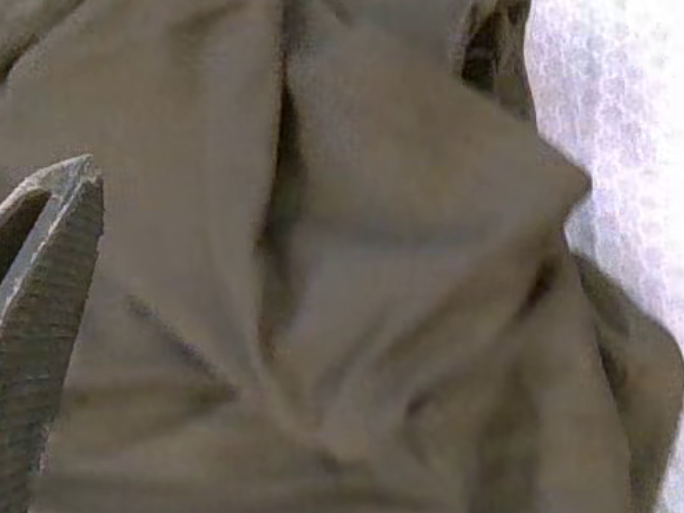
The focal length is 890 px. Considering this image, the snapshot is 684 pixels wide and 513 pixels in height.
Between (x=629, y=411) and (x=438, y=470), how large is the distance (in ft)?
0.182

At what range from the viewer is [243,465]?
0.866 ft

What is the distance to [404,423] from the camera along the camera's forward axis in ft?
0.810

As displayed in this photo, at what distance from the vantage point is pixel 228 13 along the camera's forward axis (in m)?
0.270

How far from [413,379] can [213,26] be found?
0.122 metres

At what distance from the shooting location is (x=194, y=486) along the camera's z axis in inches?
10.43

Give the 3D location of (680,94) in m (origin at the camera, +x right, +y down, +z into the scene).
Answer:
(0.107, -0.051, 0.277)

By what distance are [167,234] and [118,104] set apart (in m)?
0.045

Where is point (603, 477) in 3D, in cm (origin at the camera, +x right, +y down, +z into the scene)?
(6.9, 5.8, 23.3)

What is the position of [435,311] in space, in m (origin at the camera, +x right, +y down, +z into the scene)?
(0.025, 0.015, 0.239)

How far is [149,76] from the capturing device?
0.894 ft

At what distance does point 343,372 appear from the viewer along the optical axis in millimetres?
242

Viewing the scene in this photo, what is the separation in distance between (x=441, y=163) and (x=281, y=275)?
0.055 metres

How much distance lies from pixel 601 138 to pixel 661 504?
11.2cm

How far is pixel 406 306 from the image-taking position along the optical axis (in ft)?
0.784

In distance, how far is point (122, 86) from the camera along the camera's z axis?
0.275 m

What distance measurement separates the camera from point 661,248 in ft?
0.890

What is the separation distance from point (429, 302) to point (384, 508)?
0.062 meters
